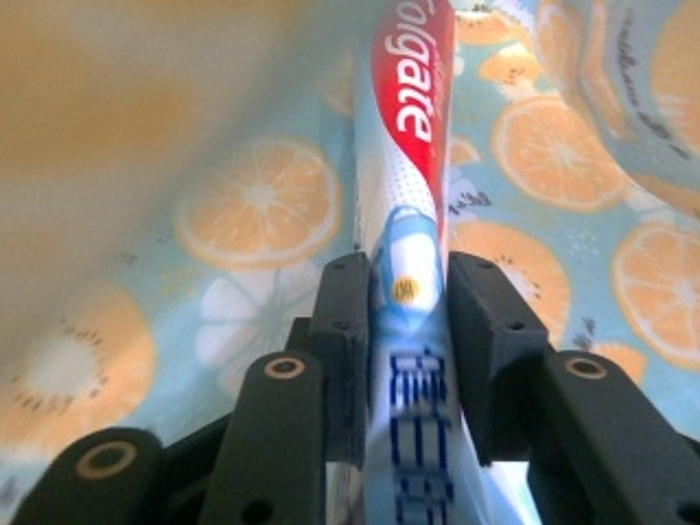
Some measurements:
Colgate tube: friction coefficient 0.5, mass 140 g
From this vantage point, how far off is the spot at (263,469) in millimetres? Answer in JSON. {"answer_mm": 51}
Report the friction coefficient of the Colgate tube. The friction coefficient of the Colgate tube is 0.5.
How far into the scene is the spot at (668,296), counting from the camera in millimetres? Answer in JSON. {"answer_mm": 143}
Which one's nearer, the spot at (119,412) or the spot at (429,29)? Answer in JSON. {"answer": "spot at (119,412)"}
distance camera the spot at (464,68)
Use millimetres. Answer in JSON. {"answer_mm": 183}
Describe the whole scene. A black two-fingered gripper holds a Colgate tube upright in the middle of the view. Around it is light blue material printed with orange slices, other cut fruit and white flower-like shapes. Some of the material is close to the camera and blurry.
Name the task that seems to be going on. Gripping a toothpaste tube
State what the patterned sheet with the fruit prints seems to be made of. It seems to be made of thin fabric or a plastic-like sheet.
